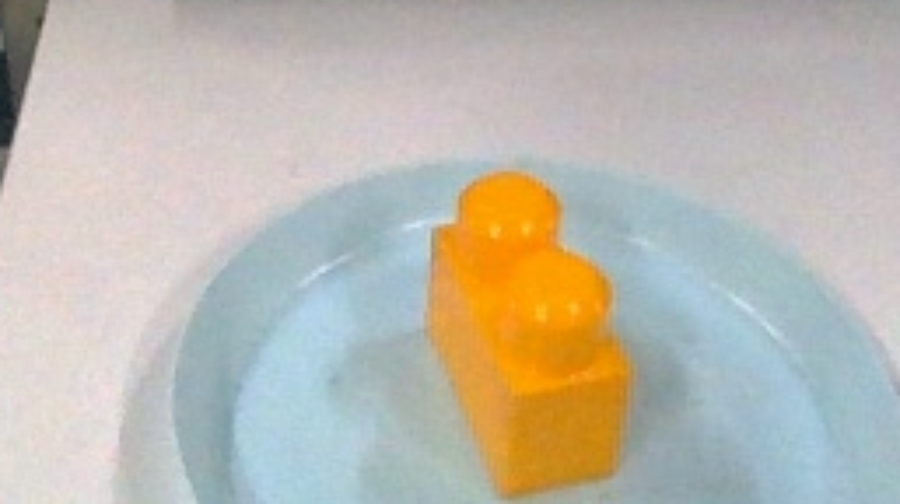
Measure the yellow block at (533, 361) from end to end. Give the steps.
Actual size ≈ 7.8 cm
Edge pixels: (487, 176), (565, 488)
Size in the image = √((565 − 487)² + (488 − 176)²) = 322 px
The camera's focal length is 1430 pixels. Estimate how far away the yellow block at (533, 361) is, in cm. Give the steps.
Distance from the camera = focal length × actual size ÷ size in the image = 1430 × 7.8 ÷ 322 = 34.6 cm
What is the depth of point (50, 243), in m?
0.43
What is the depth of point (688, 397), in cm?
37.5
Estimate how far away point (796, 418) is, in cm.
36.9
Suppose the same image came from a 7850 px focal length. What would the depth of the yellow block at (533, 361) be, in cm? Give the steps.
Distance from the camera = focal length × actual size ÷ size in the image = 7850 × 7.8 ÷ 322 = 190.2 cm
